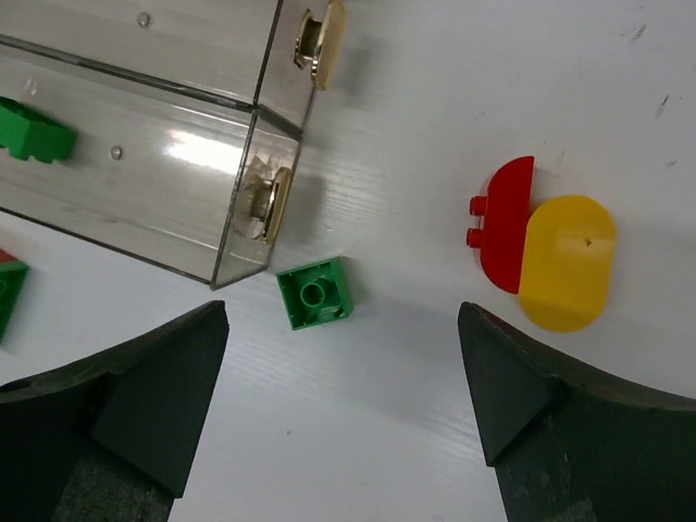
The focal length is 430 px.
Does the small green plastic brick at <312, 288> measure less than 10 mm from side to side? No
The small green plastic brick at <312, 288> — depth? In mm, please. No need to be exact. 230
